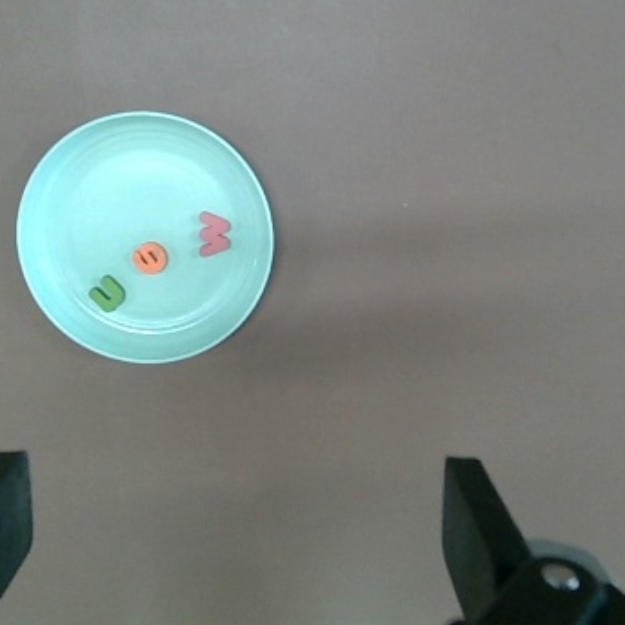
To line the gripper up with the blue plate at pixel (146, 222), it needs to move 3.9 in left.
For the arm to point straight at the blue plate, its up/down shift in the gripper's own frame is 0.3 in up.
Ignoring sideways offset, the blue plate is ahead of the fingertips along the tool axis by 15.9 in.
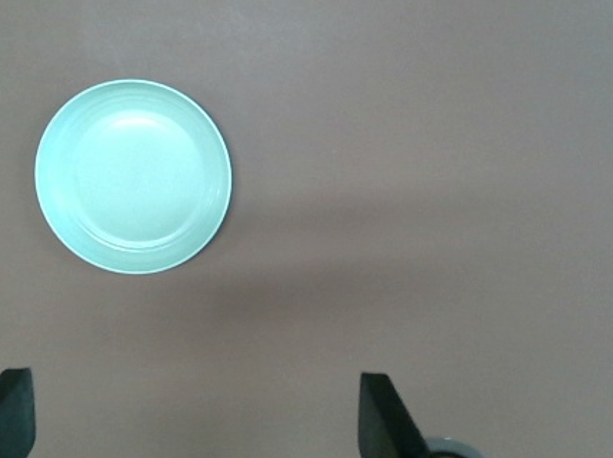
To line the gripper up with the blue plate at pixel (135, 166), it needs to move 3.6 in left.
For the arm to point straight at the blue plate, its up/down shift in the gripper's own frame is 1.2 in up.
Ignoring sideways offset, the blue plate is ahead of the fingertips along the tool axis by 16.5 in.
